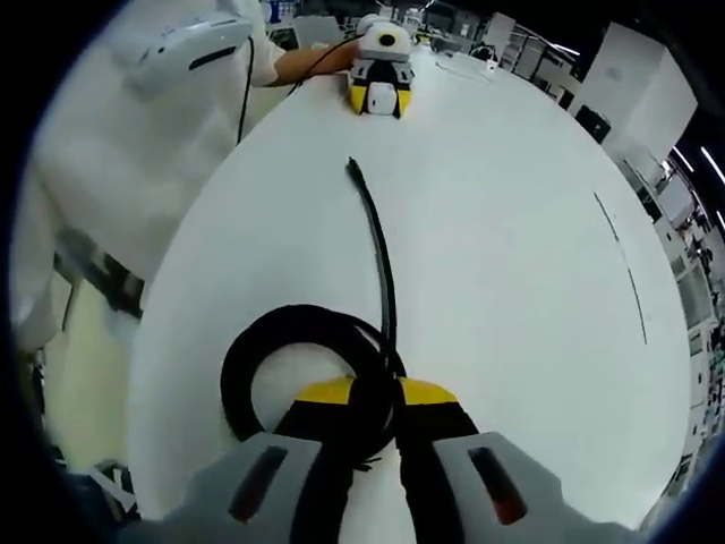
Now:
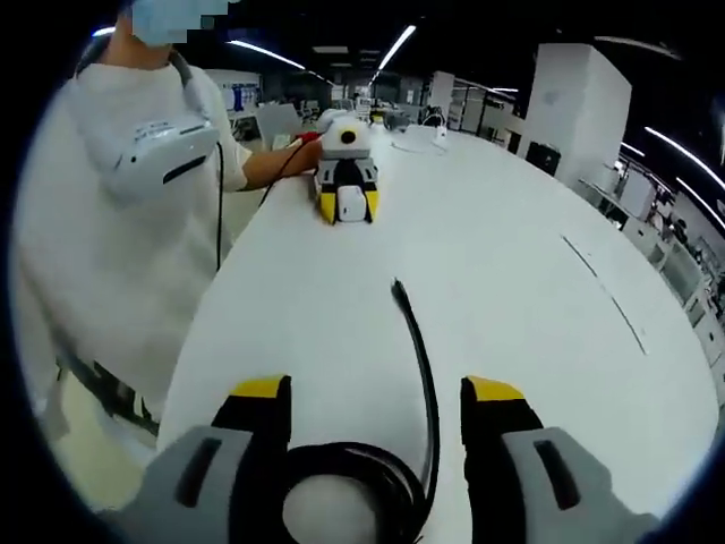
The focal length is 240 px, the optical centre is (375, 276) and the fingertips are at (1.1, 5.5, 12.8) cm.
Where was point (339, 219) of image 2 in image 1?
[366, 110]
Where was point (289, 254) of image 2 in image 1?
[311, 134]
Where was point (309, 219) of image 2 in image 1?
[337, 108]
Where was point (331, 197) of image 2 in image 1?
[361, 90]
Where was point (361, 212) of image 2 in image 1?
[390, 107]
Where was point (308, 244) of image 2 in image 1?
[332, 130]
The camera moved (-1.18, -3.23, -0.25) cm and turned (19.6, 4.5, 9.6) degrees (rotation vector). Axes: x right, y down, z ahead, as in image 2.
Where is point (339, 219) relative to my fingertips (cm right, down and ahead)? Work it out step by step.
Same point in image 1: (366, 110)
Lens distortion: too large to triangulate
Depth by eye ≈ 32.0 cm
Right of the camera ≈ -4.9 cm
Down from the camera ≈ -7.9 cm
Offset = (right, down, depth) − fingertips = (-4.9, -7.9, 32.0) − (1.1, 5.5, 12.8) = (-6.0, -13.4, 19.2) cm
If I closed now, would that point be between the fingertips? no
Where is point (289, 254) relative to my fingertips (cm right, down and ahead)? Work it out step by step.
Same point in image 1: (311, 134)
Lens distortion: too large to triangulate
Depth by eye ≈ 25.7 cm
Right of the camera ≈ -9.7 cm
Down from the camera ≈ -2.5 cm
Offset = (right, down, depth) − fingertips = (-9.7, -2.5, 25.7) − (1.1, 5.5, 12.8) = (-10.8, -8.0, 12.9) cm
If I closed now, would that point be between the fingertips? no
